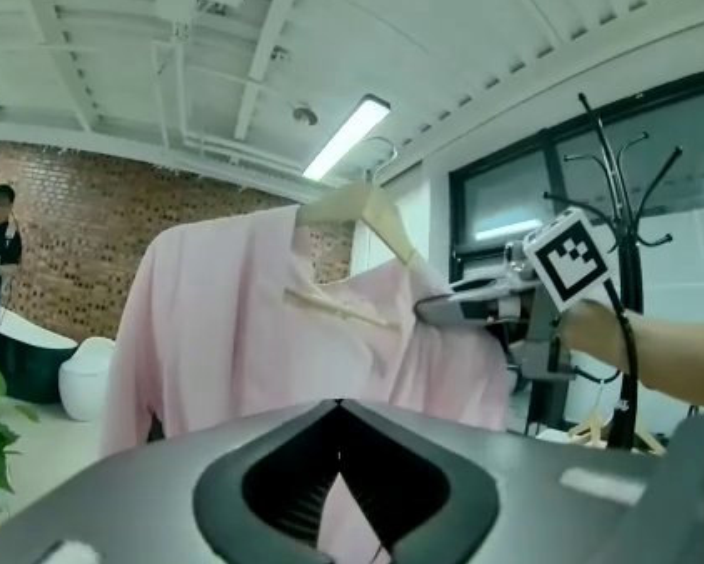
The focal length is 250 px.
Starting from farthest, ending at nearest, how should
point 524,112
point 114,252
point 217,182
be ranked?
point 217,182 > point 114,252 > point 524,112

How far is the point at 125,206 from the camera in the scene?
76.93 inches

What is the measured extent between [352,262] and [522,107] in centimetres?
237.8

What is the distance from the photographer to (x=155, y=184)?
211.7 cm

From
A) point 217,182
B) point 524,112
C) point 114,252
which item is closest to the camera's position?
point 524,112

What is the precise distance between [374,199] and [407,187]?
2.412m

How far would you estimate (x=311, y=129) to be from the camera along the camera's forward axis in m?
2.243

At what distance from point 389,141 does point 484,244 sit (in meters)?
1.378

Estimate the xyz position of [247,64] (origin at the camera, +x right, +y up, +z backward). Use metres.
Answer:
(-0.781, 1.673, -1.479)

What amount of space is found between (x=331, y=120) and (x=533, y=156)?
5.853 ft

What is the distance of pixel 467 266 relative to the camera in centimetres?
208.0

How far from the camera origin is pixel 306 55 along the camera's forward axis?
4.689 feet

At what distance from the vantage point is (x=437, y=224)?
2.147 m

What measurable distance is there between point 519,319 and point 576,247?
0.084 metres

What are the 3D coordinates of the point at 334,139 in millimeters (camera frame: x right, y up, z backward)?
(-128, 1093, -1773)

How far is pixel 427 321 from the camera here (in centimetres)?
26.2

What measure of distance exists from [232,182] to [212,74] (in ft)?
3.921

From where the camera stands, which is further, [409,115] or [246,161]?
[246,161]

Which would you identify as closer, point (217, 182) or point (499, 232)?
point (499, 232)

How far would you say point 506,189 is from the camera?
1.903 metres

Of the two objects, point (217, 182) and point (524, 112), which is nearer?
point (524, 112)

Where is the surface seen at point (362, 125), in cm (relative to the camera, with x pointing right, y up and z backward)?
(8.3, 109.8, -160.8)

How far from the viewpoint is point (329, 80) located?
1662mm
